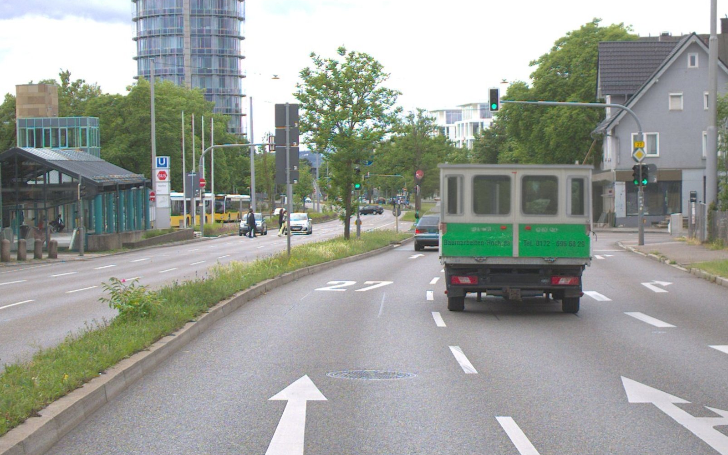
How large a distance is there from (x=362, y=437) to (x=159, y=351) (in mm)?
4950

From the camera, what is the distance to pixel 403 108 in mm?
59027

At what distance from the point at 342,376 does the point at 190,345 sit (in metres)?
2.73

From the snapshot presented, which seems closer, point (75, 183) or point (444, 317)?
point (444, 317)

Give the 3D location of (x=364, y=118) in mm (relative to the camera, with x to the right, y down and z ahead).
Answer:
(19, -3925, 56376)

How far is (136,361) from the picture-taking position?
14032 mm

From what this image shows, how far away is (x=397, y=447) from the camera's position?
10.2 m

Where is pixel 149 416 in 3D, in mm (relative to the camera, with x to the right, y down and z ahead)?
(-1591, 1392, 11525)

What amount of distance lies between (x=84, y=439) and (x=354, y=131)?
153 ft

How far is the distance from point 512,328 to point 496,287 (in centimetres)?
200

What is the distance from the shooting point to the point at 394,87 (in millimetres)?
59740

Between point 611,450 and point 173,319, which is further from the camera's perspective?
point 173,319

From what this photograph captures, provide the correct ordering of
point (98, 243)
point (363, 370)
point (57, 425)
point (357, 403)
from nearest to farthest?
point (57, 425) < point (357, 403) < point (363, 370) < point (98, 243)

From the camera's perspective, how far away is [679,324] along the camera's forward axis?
21.0 m

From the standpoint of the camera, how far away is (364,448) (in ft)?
32.8

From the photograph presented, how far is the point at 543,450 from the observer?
10075 mm

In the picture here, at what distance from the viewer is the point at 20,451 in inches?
348

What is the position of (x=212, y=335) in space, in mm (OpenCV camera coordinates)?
(-1822, 1283, 18715)

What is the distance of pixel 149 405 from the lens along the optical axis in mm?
12165

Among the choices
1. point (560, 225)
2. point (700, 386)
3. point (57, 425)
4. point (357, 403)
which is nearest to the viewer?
point (57, 425)

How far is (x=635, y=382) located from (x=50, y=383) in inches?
215

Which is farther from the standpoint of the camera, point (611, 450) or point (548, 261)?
point (548, 261)

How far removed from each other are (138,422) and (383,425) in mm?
1753
